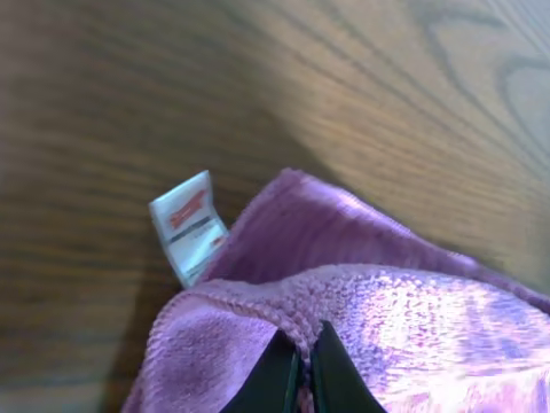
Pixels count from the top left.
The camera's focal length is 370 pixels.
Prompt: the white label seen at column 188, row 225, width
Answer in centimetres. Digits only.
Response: 2.2

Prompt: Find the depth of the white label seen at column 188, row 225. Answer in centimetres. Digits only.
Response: 13.0

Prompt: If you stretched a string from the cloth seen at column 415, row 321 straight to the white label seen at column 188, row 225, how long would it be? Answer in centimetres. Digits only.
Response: 11.7

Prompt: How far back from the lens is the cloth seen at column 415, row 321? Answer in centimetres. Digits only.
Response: 17.9

